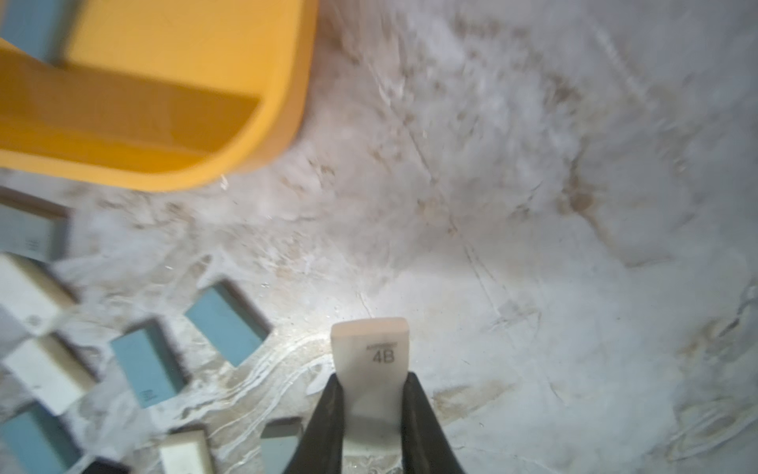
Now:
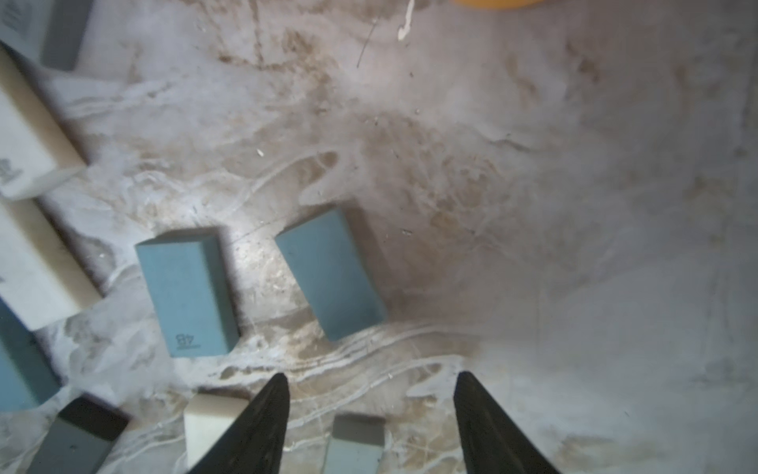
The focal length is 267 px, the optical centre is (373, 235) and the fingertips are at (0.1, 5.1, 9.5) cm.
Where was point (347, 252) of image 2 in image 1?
[226, 308]
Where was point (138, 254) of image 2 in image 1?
[112, 347]
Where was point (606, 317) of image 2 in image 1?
[412, 298]
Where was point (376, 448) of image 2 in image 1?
[293, 437]
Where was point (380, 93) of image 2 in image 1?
[223, 217]
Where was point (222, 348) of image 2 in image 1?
[171, 393]
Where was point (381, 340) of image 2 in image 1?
[275, 359]
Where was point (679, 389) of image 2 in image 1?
[491, 332]
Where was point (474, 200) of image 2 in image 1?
[296, 254]
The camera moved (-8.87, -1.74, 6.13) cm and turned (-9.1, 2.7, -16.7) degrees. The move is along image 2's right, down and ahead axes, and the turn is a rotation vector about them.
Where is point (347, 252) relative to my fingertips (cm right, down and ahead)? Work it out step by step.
Match in image 1: (226, 308)
Lens distortion: small
With the camera's turn undone = (226, 308) rotated by (9.1, -2.7, 16.7) degrees = (203, 219)
Parallax in x = 203 - 347 = -144 px
Pixels from centre = 203 - 373 = -170 px
Depth = (focal length * move right - pixels from centre * move ahead) / parallax = (267 * (-8.87) - (-170) * 6.13) / (-144) = (-2368.29 - (-1042.1)) / (-144) = -1326.19 / (-144) = 9.2 cm
Right of the camera = (x - centre x) * depth / focal length = (347 - 373) * 9.2 / 267 = -0.9 cm
Down from the camera = (y - centre y) * depth / focal length = (252 - 235) * 9.2 / 267 = 0.6 cm
Offset = (right, down, depth) - fingertips = (-0.9, 0.6, 9.2) - (0.1, 5.1, 9.5) = (-1.0, -4.5, -0.3) cm
Between the fingers? no
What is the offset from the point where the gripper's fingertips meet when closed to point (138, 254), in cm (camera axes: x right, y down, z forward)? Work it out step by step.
Match in image 1: (112, 347)
Lens distortion: small
With the camera's turn undone = (112, 347) rotated by (9.1, -2.7, 16.7) degrees = (79, 224)
Parallax in x = 79 - 138 = -59 px
Pixels from centre = 79 - 373 = -294 px
Depth = (focal length * move right - pixels from centre * move ahead) / parallax = (267 * (-8.87) - (-294) * 6.13) / (-59) = (-2368.29 - (-1802.22)) / (-59) = -566.07 / (-59) = 9.6 cm
Right of the camera = (x - centre x) * depth / focal length = (138 - 373) * 9.6 / 267 = -8.4 cm
Down from the camera = (y - centre y) * depth / focal length = (254 - 235) * 9.6 / 267 = 0.7 cm
Offset = (right, down, depth) - fingertips = (-8.4, 0.7, 9.6) - (0.1, 5.1, 9.5) = (-8.5, -4.4, 0.1) cm
Between the fingers? no
